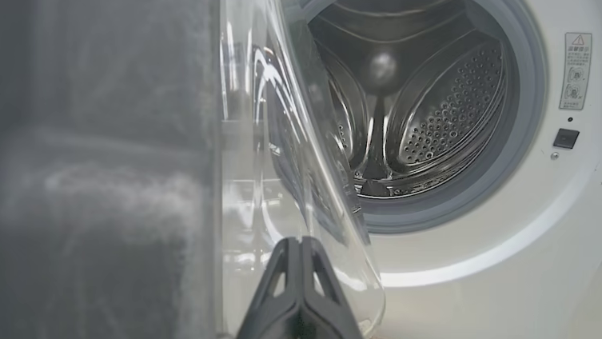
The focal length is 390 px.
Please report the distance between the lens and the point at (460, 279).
513 millimeters
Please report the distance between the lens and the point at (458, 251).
517 millimeters
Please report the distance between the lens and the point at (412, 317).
553 millimeters
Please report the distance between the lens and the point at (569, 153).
441 millimeters
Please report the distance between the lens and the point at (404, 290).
537 millimeters
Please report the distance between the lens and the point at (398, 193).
532 millimeters
